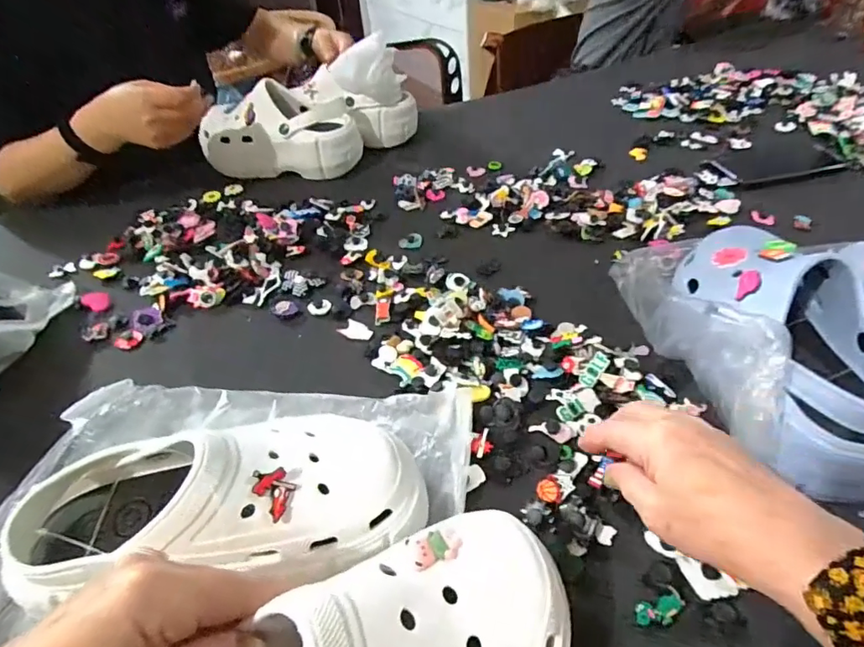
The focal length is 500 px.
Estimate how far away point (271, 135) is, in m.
0.706
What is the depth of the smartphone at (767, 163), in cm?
70.5
